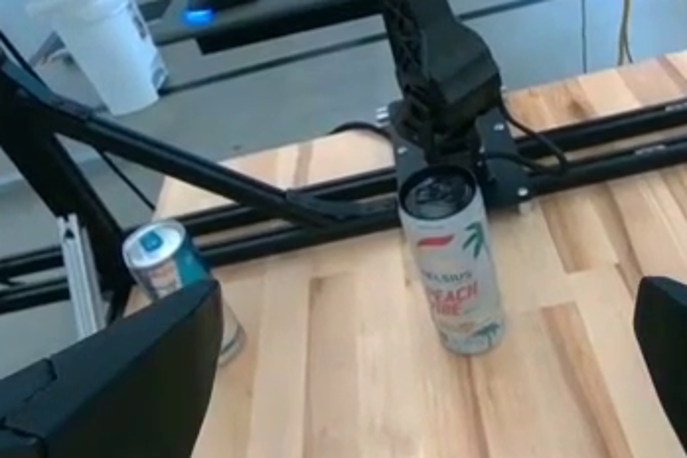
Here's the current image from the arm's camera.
Query: What depth would a depth sensor at the camera report for the canned beverage at pixel x=441, y=196? No need to be exact.
Result: ~43 centimetres
Query: Would you mind estimating how wide the canned beverage at pixel x=441, y=196 is? No need to be exact.
Result: ~5 centimetres
